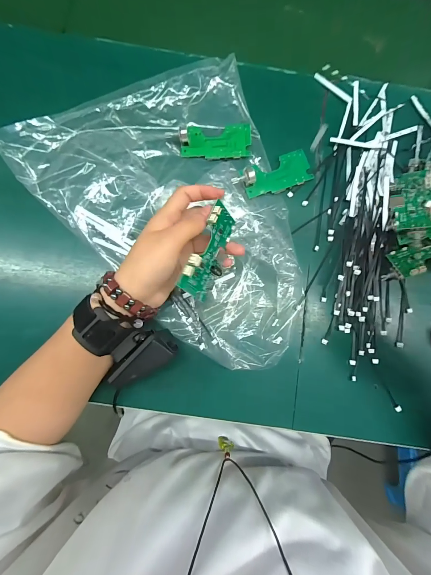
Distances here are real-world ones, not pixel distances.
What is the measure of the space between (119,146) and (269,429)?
442mm

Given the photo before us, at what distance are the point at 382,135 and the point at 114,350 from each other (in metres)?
0.404

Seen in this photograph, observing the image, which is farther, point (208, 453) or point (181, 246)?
point (208, 453)

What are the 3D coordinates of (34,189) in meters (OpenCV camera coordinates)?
(-0.206, -0.111, 0.310)

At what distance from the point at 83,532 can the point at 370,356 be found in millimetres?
310

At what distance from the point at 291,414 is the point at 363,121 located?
36.7cm

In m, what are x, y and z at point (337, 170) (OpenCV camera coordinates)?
(0.153, -0.146, 0.338)

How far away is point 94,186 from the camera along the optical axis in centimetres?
29.7

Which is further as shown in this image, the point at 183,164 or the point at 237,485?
the point at 183,164

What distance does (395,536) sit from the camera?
0.234 metres

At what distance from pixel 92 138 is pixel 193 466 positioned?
37.4 centimetres

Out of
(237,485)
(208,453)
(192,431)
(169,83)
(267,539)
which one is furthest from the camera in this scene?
(192,431)

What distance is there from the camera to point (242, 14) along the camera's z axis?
393 mm

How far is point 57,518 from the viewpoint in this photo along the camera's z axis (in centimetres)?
21.9

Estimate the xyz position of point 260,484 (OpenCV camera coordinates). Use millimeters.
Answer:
(41, 177, 243)

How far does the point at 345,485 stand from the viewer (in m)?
0.518

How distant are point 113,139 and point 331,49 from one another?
34.2 cm

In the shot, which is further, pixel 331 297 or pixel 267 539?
pixel 331 297

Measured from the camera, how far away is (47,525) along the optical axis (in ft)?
0.682

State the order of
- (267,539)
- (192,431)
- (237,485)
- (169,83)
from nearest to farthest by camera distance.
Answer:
(267,539), (237,485), (169,83), (192,431)

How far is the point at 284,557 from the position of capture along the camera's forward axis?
0.594ft

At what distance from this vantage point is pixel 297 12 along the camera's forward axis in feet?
1.280

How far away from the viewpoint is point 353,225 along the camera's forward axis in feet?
1.051
